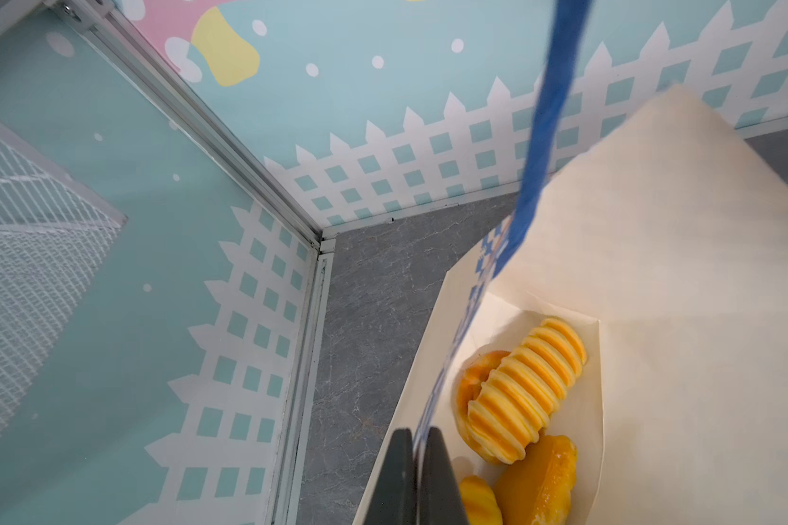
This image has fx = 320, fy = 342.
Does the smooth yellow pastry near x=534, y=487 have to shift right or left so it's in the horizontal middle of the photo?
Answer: left
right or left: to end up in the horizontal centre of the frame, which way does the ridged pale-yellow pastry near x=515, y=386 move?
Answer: left
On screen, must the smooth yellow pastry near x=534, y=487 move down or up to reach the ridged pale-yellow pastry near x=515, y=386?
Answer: up
